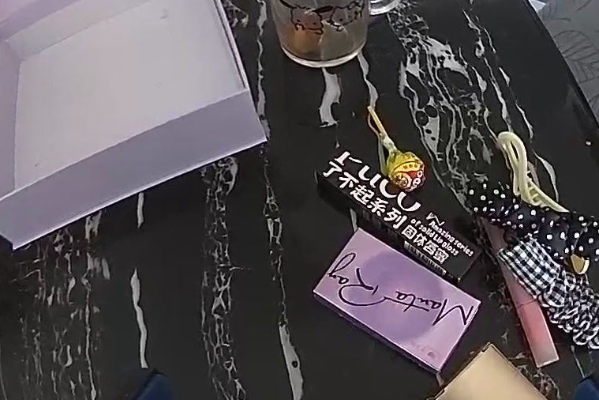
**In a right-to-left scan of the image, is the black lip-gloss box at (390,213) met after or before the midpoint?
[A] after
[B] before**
B

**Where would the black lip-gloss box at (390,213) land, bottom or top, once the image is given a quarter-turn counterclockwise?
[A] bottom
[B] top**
B

